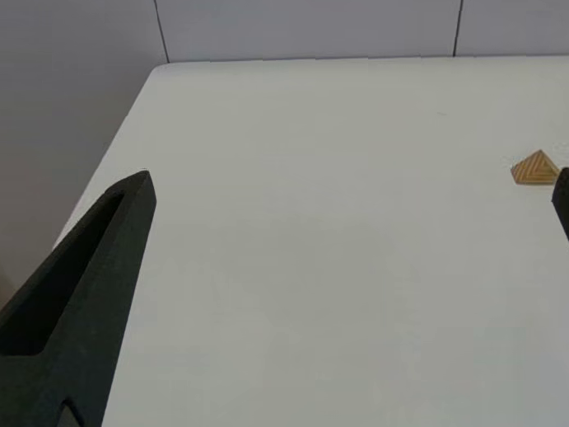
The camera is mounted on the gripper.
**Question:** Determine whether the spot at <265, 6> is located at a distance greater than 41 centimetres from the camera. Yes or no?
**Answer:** Yes

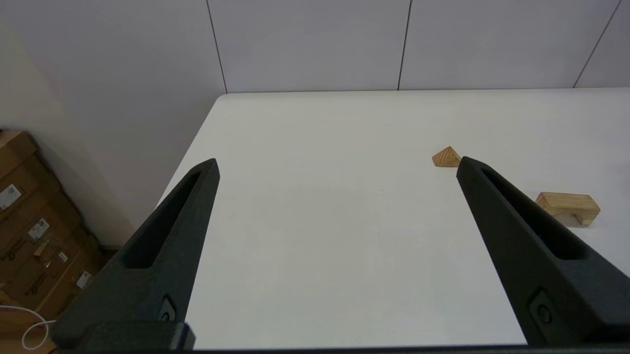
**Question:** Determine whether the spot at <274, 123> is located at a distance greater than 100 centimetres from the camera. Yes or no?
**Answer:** No

